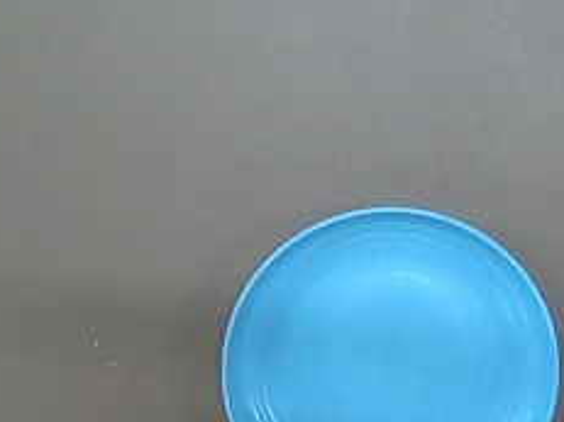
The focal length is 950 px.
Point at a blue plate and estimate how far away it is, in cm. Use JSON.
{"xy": [394, 347], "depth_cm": 57.5}
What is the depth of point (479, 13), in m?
0.550
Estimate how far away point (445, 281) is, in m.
0.568
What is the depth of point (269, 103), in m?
0.555
